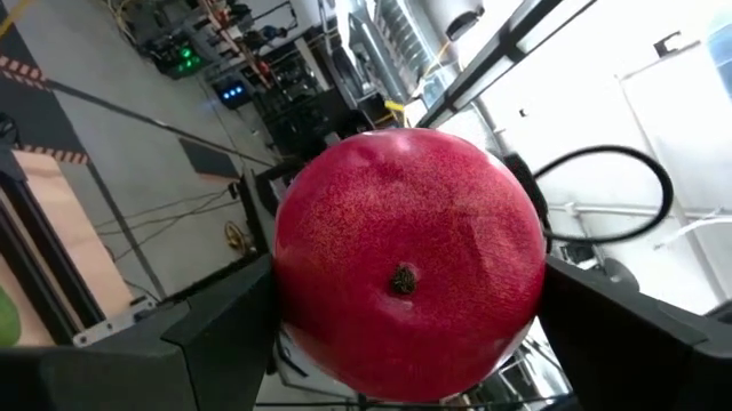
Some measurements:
> Estimate how far from the lens the spot at pixel (412, 276) is. Measure in cm. A rough figure will do.
Approximately 8 cm.
> If you measured straight from the spot at pixel (412, 276) to the spot at pixel (192, 200) with a ruler, what would you get in cm? A rough figure will do.
Approximately 350 cm.
> what is distance between the spot at pixel (540, 61) and the spot at pixel (104, 202)
Measure in cm. A rough figure will do.
Approximately 332 cm.
> depth from camera for the spot at pixel (706, 240)
Measure in cm. A rough figure will do.
Approximately 236 cm.
> Give the depth of the spot at pixel (104, 202) relative to the camera. Measure in cm. A rough figure will do.
Approximately 213 cm.
> What distance is the spot at pixel (540, 61) from the camera at in cm? A rough figure will do.
Approximately 305 cm.
> closer to camera: the spot at pixel (192, 200) or the spot at pixel (288, 258)?
The spot at pixel (288, 258).
